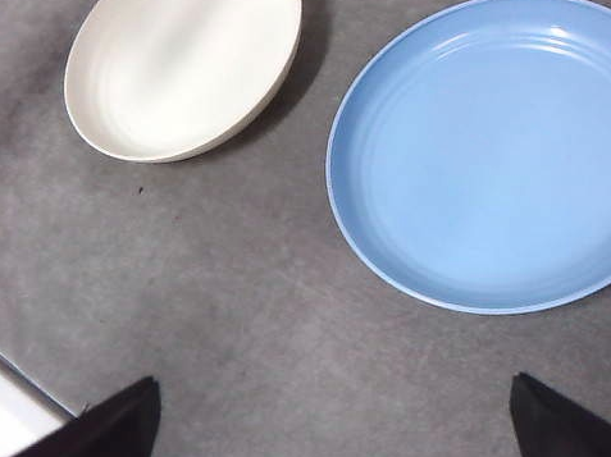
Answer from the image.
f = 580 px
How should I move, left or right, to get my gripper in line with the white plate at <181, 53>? Left
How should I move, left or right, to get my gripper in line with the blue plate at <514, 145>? Right
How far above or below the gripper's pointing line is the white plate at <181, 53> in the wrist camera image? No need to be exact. 56 mm up
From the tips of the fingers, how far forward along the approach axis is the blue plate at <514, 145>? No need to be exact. Roughly 236 mm
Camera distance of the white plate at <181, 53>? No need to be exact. Roughly 447 mm
